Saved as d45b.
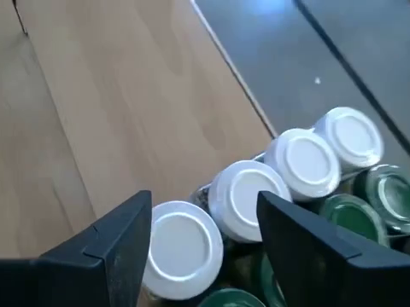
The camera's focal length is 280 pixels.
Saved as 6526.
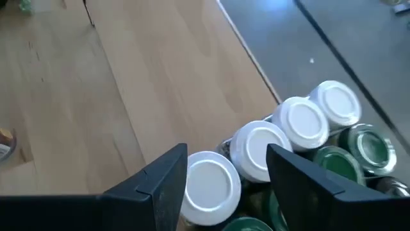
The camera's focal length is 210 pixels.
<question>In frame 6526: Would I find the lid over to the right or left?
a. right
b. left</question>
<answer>a</answer>
